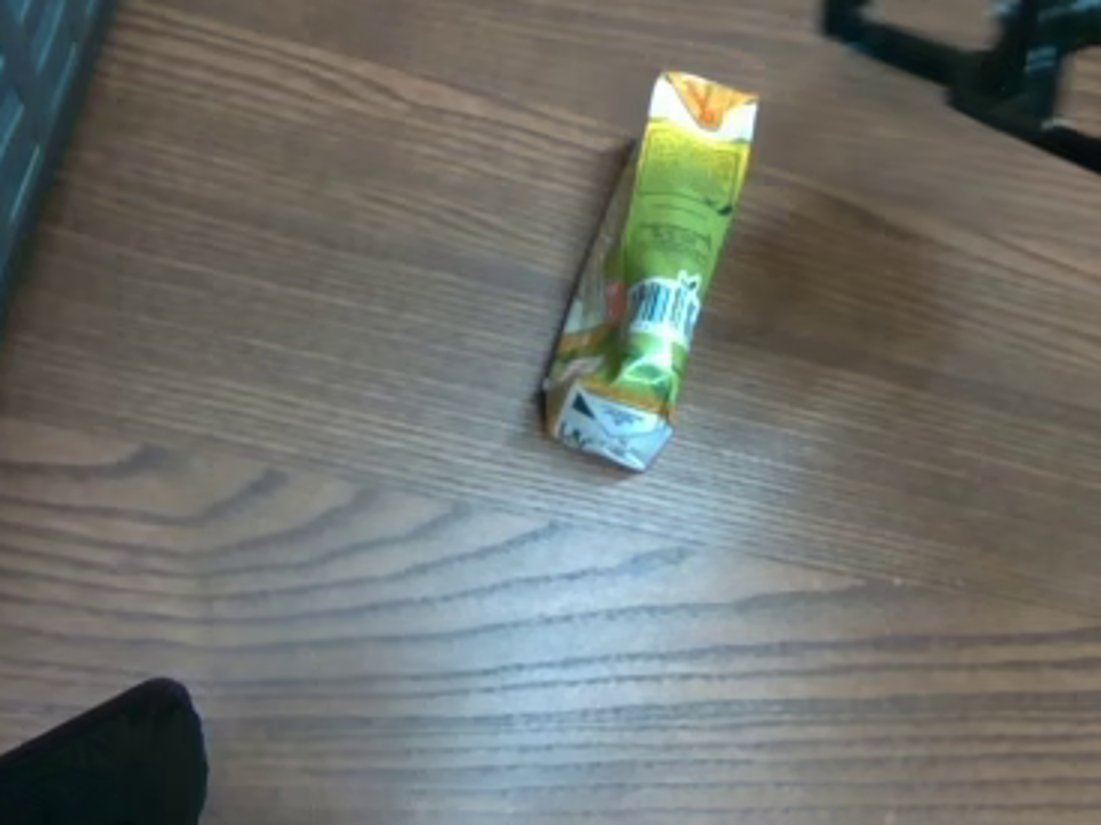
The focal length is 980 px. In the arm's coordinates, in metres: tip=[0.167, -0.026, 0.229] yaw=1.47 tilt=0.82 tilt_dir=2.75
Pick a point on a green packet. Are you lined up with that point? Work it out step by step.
Green packet: at (616, 373)
Where the gripper would land, going straight down: (475, 718)
Error right in the image ≈ 0.032 m
Error up in the image ≈ 0.104 m
Image right, in the arm's axes = (cos(yaw), sin(yaw)) = (cos(1.47), sin(1.47)) = (0.101, 0.995)
Image up, in the arm's axes = (-sin(yaw), cos(yaw)) = (-0.995, 0.101)
Move = error right × image right + error up × image up = 0.032 × (0.101, 0.995) + 0.104 × (-0.995, 0.101) = (-0.100, 0.042) m
Goal = tip + move = (0.167, -0.026) + (-0.100, 0.042) = (0.067, 0.016) m
Length of the move = √((-0.100)² + 0.042²) = 0.108 m
Lined up (within 0.02 m)? 0.108 ≥ 0.02, so no
